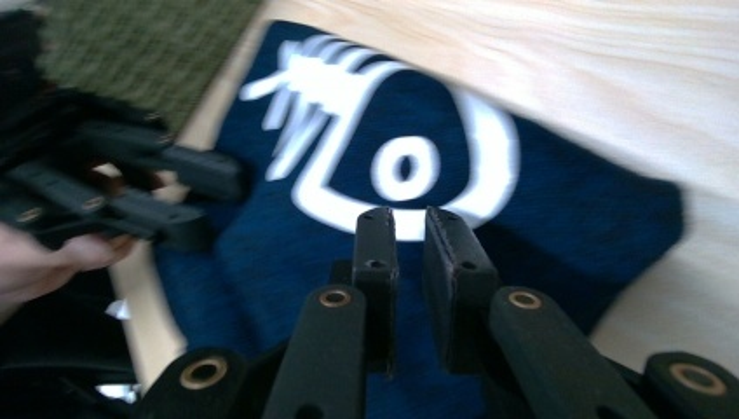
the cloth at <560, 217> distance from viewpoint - 11 cm
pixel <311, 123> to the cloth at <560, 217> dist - 13 cm
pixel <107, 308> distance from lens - 49 cm
